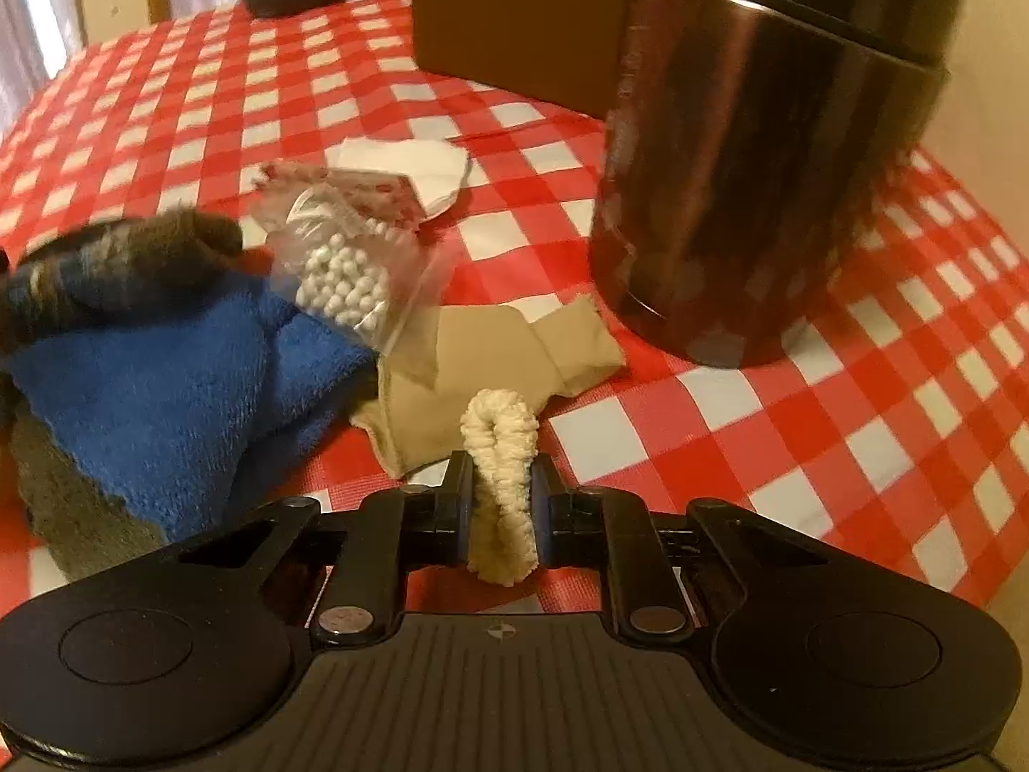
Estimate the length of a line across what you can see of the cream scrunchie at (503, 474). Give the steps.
True size: about 5.3 cm
Edge pixels: (499, 389), (499, 584)
Size in pixels = 584 - 389 = 195 px
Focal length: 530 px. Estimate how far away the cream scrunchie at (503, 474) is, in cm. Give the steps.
Depth = focal length * true size / size in pixels = 530 * 5.3 / 195 = 14.4 cm
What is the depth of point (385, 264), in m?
0.185
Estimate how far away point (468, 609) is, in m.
0.148
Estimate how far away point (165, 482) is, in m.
0.121
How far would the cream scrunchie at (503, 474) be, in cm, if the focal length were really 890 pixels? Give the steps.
Depth = focal length * true size / size in pixels = 890 * 5.3 / 195 = 24.2 cm
